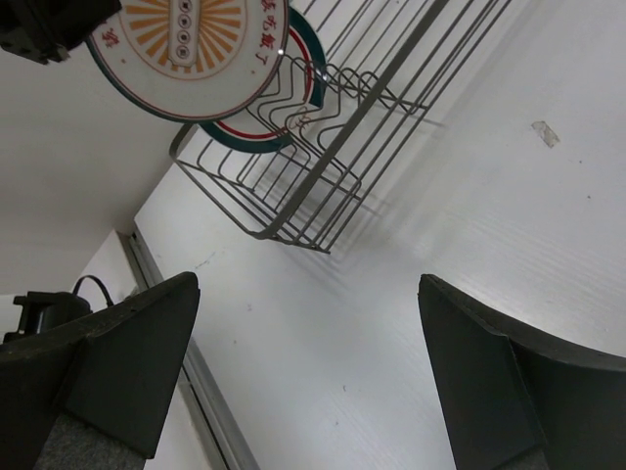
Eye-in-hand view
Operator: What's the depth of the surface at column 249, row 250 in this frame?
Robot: 48 cm.
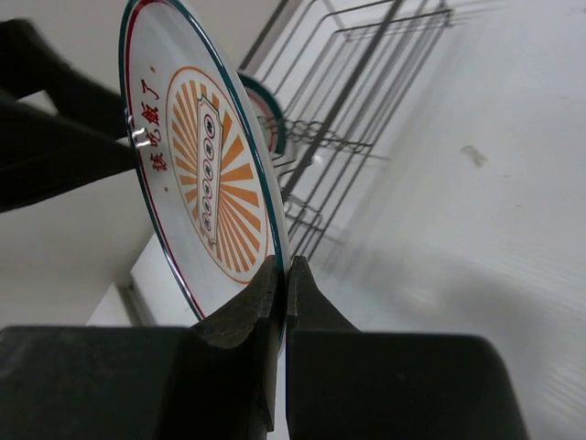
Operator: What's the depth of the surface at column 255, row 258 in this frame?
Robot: 18 cm.
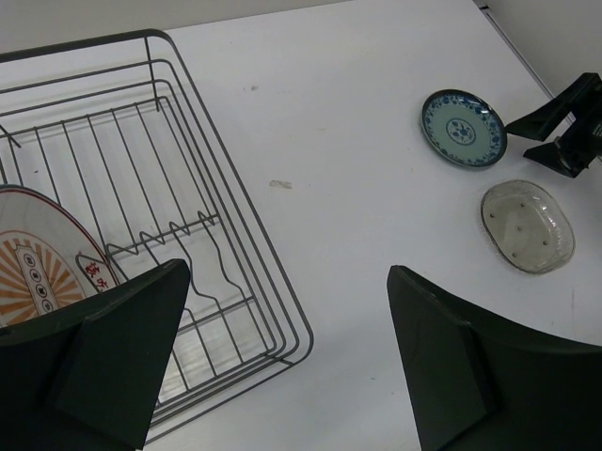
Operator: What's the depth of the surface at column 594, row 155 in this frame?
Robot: 50 cm.
